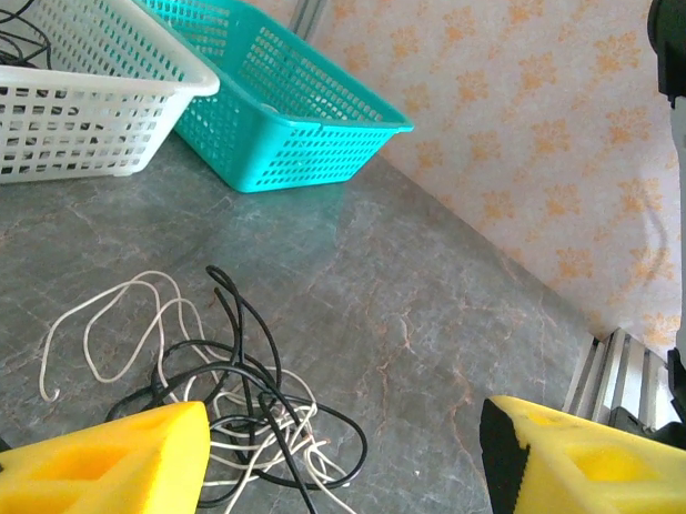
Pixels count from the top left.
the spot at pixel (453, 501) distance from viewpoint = 28.0 cm.
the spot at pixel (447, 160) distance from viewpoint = 72.4 cm.
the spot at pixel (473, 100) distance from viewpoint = 68.0 cm.
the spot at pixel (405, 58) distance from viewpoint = 72.7 cm.
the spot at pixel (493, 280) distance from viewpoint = 56.1 cm.
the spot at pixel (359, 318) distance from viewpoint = 37.9 cm.
